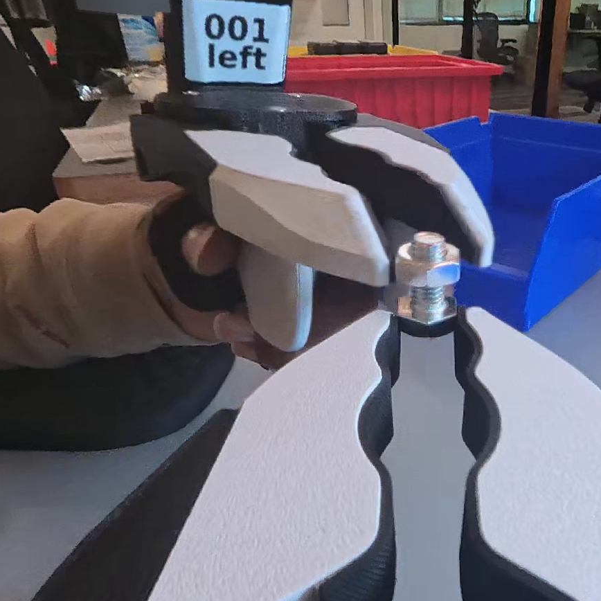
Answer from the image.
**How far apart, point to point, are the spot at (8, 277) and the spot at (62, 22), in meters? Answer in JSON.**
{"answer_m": 2.844}

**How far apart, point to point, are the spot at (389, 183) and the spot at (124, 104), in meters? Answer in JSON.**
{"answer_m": 1.287}

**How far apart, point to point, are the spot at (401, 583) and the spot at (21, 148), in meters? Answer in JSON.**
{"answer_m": 1.186}

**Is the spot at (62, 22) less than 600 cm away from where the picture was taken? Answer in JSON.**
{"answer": true}

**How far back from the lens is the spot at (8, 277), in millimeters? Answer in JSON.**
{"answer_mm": 314}

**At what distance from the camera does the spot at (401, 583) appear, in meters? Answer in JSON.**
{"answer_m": 0.218}

